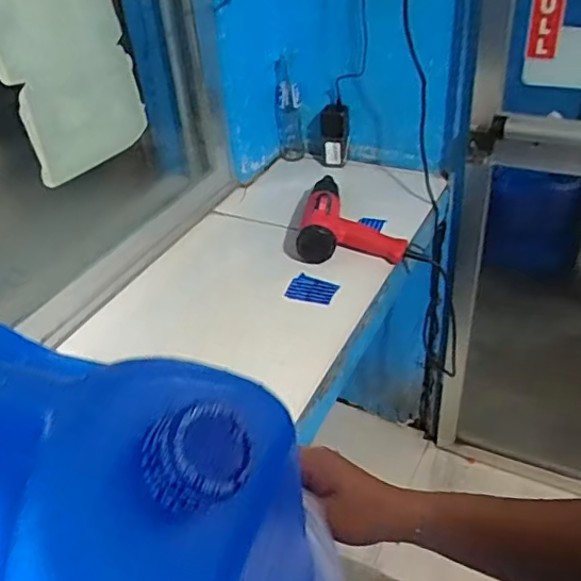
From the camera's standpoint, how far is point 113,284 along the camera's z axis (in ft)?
3.38

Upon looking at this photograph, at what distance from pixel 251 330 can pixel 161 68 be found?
1.916 feet

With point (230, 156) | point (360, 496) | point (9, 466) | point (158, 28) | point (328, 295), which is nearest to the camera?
point (9, 466)

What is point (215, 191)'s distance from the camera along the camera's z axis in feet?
4.08

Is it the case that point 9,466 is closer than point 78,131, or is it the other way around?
point 9,466

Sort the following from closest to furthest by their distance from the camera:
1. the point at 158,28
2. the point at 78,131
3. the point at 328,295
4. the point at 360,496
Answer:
the point at 360,496 < the point at 78,131 < the point at 328,295 < the point at 158,28

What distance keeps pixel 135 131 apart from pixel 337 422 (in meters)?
1.00

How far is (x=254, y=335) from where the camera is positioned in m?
0.98

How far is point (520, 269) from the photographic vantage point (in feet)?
6.65

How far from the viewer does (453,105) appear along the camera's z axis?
1.43m

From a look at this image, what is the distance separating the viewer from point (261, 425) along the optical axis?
0.30m

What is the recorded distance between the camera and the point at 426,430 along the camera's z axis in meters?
1.65

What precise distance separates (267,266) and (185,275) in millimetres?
144

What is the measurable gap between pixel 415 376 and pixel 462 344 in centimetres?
15.8

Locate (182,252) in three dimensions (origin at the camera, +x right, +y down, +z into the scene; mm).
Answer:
(-188, -66, 1041)

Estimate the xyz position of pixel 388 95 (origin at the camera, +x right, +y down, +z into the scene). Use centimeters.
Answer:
(19.7, -39.0, 119.2)

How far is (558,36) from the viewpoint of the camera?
97.5 cm

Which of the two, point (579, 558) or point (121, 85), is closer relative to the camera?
point (579, 558)

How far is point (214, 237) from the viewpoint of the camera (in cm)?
108.9

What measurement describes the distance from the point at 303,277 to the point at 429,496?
0.59 meters

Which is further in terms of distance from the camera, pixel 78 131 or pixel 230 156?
pixel 230 156

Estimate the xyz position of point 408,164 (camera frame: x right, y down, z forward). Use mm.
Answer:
(249, -267, 1262)

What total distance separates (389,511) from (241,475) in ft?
0.82
